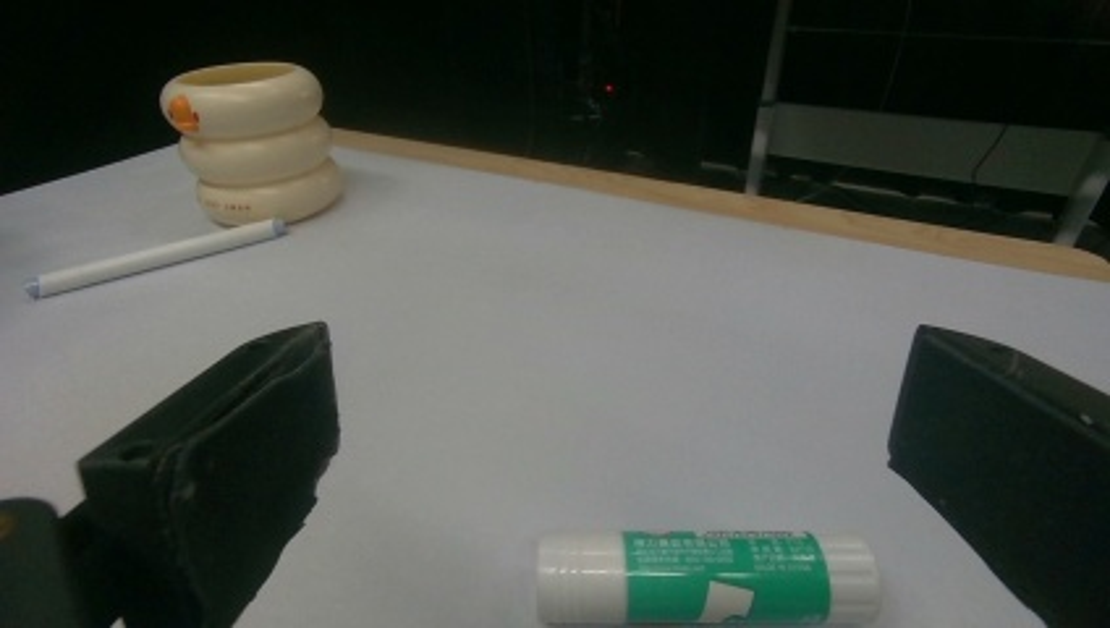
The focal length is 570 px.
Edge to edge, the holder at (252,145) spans 9.8 centimeters.
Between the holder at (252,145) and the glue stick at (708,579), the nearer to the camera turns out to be the glue stick.
